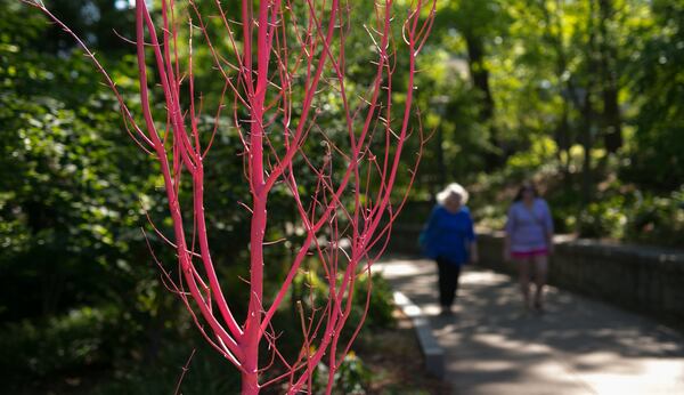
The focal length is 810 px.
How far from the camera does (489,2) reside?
20609mm

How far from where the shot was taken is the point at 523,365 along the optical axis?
23.4ft

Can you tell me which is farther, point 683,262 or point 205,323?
point 683,262

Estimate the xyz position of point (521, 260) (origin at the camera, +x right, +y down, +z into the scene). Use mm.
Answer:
(2225, 784, 10039)

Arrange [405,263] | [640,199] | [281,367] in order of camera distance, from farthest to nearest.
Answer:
1. [405,263]
2. [640,199]
3. [281,367]

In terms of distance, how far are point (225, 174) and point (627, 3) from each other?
39.6 feet

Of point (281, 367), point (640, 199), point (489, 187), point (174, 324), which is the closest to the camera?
point (281, 367)

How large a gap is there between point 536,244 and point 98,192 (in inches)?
218

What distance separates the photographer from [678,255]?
9227 millimetres

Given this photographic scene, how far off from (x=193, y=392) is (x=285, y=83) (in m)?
3.27

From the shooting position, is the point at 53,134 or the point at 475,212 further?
the point at 475,212

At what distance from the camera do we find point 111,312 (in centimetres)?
859

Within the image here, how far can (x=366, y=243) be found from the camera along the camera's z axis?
7.59 feet

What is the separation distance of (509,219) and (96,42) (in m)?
11.7

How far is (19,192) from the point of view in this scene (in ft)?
20.9

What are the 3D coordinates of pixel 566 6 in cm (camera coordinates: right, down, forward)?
(505, -430, 1825)

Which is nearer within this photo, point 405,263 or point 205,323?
point 205,323

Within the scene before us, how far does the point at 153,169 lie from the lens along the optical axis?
7.04 meters

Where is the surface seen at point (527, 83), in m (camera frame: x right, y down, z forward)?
(5.52, -3.38, 24.12)

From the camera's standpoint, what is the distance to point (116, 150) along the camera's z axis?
6.82 m

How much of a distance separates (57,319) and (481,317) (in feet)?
16.4

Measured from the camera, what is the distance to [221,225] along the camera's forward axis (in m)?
6.33

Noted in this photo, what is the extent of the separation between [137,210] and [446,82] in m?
20.4
